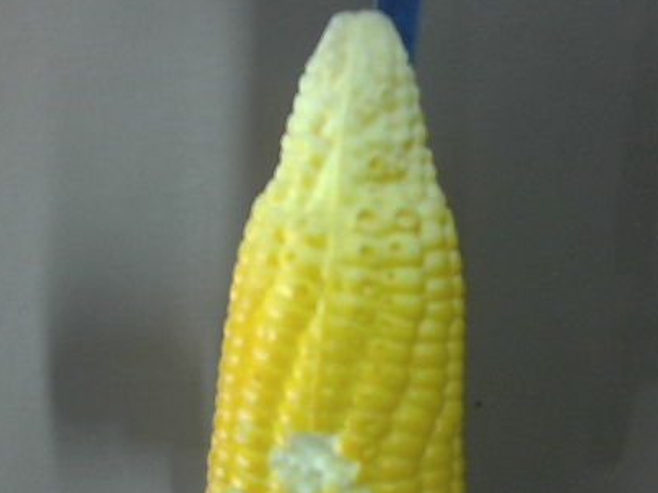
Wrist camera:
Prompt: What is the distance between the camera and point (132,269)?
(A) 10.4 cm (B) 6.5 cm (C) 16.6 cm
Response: C

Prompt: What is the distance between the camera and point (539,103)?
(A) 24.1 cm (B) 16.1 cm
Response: B

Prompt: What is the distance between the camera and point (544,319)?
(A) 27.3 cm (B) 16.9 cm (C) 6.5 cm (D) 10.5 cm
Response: B

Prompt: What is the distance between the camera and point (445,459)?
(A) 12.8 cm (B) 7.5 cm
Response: A

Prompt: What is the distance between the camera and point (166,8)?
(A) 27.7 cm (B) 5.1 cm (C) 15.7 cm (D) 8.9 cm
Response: C

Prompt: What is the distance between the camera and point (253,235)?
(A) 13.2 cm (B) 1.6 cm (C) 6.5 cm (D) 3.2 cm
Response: A

